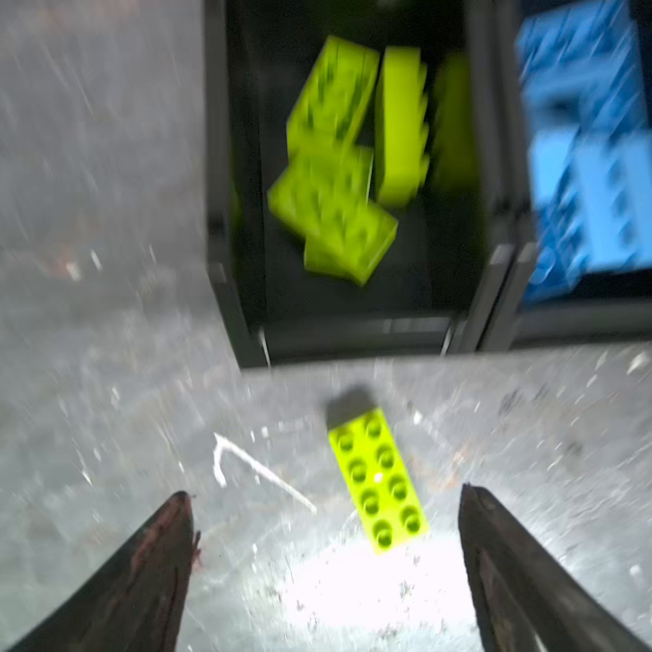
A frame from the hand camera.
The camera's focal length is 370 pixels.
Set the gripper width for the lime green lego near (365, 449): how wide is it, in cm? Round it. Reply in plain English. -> About 3cm.
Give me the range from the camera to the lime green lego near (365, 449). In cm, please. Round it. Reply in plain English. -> Its depth is about 19cm.
